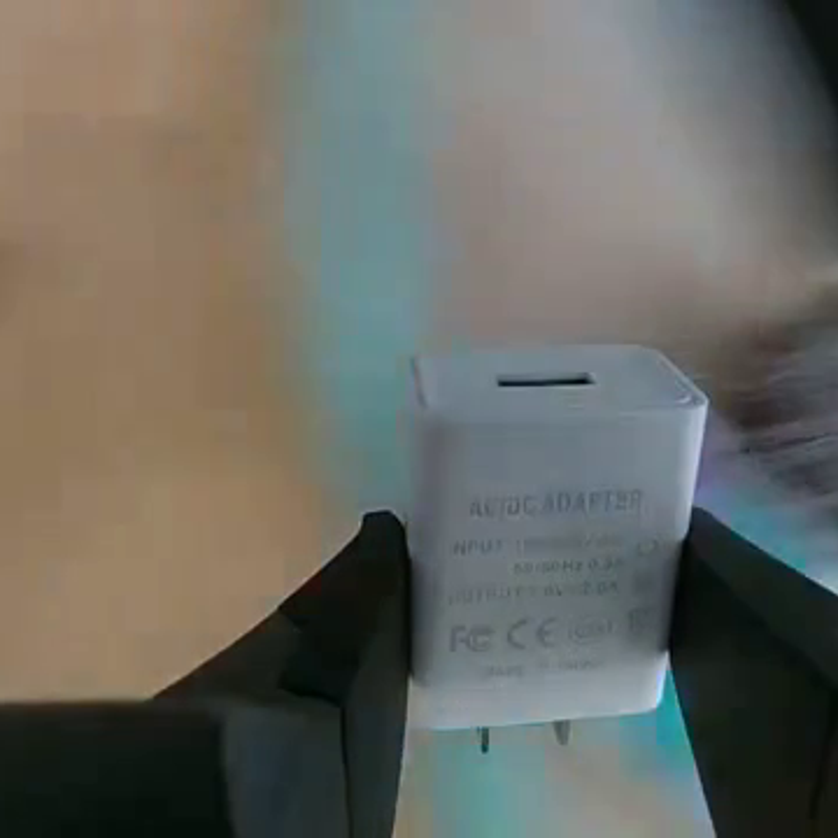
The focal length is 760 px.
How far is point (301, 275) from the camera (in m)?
0.171
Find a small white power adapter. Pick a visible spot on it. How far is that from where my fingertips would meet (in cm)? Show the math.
Where the fingertips would meet: pixel (543, 550), depth ≈ 10.9 cm
Small white power adapter: pixel (555, 524), depth ≈ 8.4 cm
Ahead = object depth − fingertip depth = 8.4 − 10.9 = -2.5 cm
Right of the fingertips ≈ -0.1 cm
Down from the fingertips ≈ -0.7 cm
Straight-line distance = √(ahead² + right² + down²) = √((-2.5)² + (-0.1)² + (-0.7)²) = 2.6 cm
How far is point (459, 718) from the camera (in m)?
0.090
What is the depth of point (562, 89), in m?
0.210
